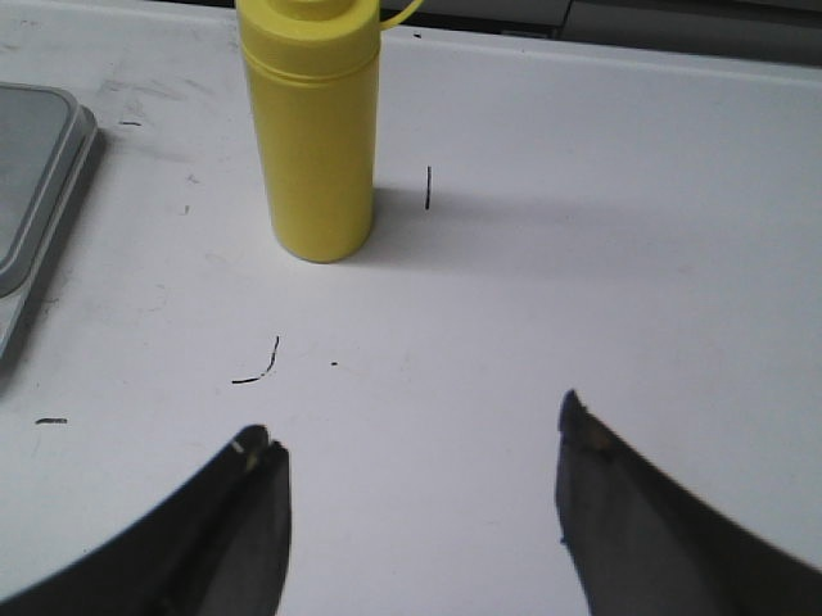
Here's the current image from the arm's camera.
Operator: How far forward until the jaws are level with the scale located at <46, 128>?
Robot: 29.3 cm ahead.
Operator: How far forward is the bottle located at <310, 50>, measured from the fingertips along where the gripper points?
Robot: Roughly 18.0 cm.
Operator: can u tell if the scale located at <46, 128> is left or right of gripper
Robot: That's left.
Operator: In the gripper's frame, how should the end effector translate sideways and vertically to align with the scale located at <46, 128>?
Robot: You'd move 22.1 cm left and 2.9 cm up.
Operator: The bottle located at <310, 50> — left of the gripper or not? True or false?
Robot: True
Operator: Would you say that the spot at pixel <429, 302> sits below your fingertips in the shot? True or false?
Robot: False.
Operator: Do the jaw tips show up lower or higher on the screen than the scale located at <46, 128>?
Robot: The jaw tips are lower in the picture.
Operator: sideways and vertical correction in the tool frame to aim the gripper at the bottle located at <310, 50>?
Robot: Move 4.4 cm left and 7.3 cm up.
